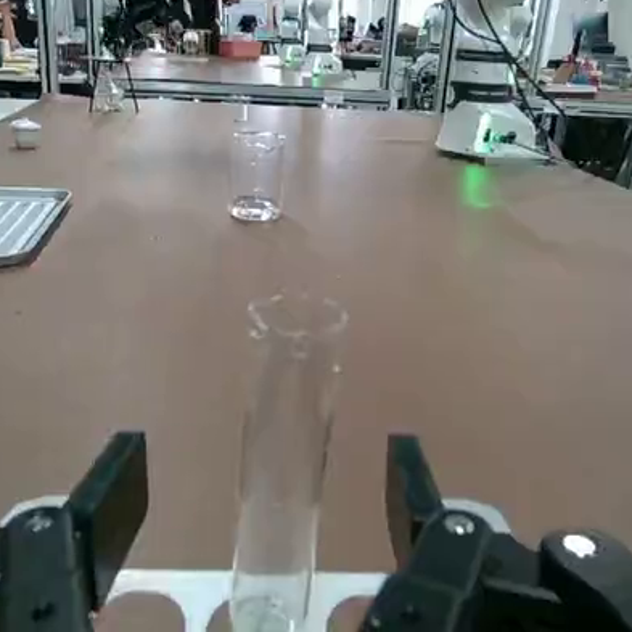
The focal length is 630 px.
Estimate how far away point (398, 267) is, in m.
0.651
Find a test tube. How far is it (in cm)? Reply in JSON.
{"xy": [296, 327], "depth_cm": 11.2}
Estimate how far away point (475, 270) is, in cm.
65.4
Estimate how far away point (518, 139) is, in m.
1.267
